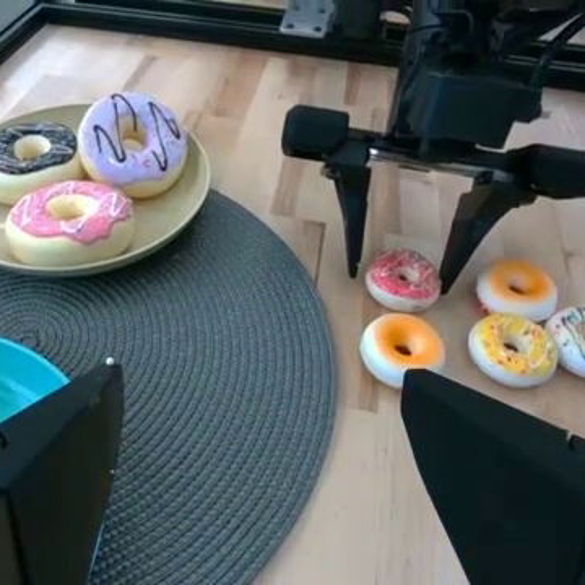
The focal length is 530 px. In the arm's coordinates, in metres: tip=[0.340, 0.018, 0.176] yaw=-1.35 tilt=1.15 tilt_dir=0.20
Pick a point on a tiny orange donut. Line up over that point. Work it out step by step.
Tiny orange donut: at (400, 346)
Where the gripper would land: below the picture
Offset right in the picture ≈ 0.103 m
Offset up in the picture ≈ 0.143 m
Picture right, in the arm's axes = (cos(yaw), sin(yaw)) = (cos(-1.35), sin(-1.35)) = (0.219, -0.976)
Picture up, in the arm's axes = (-sin(yaw), cos(yaw)) = (0.976, 0.219)
Move = offset right × picture right + offset up × picture up = 0.103 × (0.219, -0.976) + 0.143 × (0.976, 0.219) = (0.162, -0.069) m
New position = tip + move = (0.340, 0.018) + (0.162, -0.069) = (0.502, -0.051) m
Distance to move = √(0.162² + (-0.069)²) = 0.176 m
Lined up already (within 0.02 m)? 0.176 ≥ 0.02, so no
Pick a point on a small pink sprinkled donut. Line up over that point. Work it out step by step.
Small pink sprinkled donut: at (403, 281)
Where the gripper would land: below the picture
Offset right in the picture ≈ 0.111 m
Offset up in the picture ≈ 0.186 m
Picture right, in the arm's axes = (cos(yaw), sin(yaw)) = (cos(-1.35), sin(-1.35)) = (0.219, -0.976)
Picture up, in the arm's axes = (-sin(yaw), cos(yaw)) = (0.976, 0.219)
Move = offset right × picture right + offset up × picture up = 0.111 × (0.219, -0.976) + 0.186 × (0.976, 0.219) = (0.206, -0.068) m
New position = tip + move = (0.340, 0.018) + (0.206, -0.068) = (0.546, -0.050) m
Distance to move = √(0.206² + (-0.068)²) = 0.217 m
Lined up already (within 0.02 m)? 0.217 ≥ 0.02, so no
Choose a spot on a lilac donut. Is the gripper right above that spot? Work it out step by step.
Lilac donut: at (132, 138)
Where the gripper would land: below the picture
Offset right in the picture ≈ -0.075 m
Offset up in the picture ≈ 0.304 m
Picture right, in the arm's axes = (cos(yaw), sin(yaw)) = (cos(-1.35), sin(-1.35)) = (0.219, -0.976)
Picture up, in the arm's axes = (-sin(yaw), cos(yaw)) = (0.976, 0.219)
Move = offset right × picture right + offset up × picture up = -0.075 × (0.219, -0.976) + 0.304 × (0.976, 0.219) = (0.280, 0.140) m
New position = tip + move = (0.340, 0.018) + (0.280, 0.140) = (0.620, 0.158) m
Distance to move = √(0.280² + 0.140²) = 0.313 m
Lined up (within 0.02 m)? 0.313 ≥ 0.02, so no
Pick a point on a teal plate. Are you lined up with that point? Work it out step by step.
Teal plate: at (10, 374)
Where the gripper would land: below the picture
Offset right in the picture ≈ -0.120 m
Offset up in the picture ≈ 0.111 m
Picture right, in the arm's axes = (cos(yaw), sin(yaw)) = (cos(-1.35), sin(-1.35)) = (0.219, -0.976)
Picture up, in the arm's axes = (-sin(yaw), cos(yaw)) = (0.976, 0.219)
Move = offset right × picture right + offset up × picture up = -0.120 × (0.219, -0.976) + 0.111 × (0.976, 0.219) = (0.082, 0.141) m
New position = tip + move = (0.340, 0.018) + (0.082, 0.141) = (0.422, 0.159) m
Distance to move = √(0.082² + 0.141²) = 0.163 m
Lined up (within 0.02 m)? 0.163 ≥ 0.02, so no
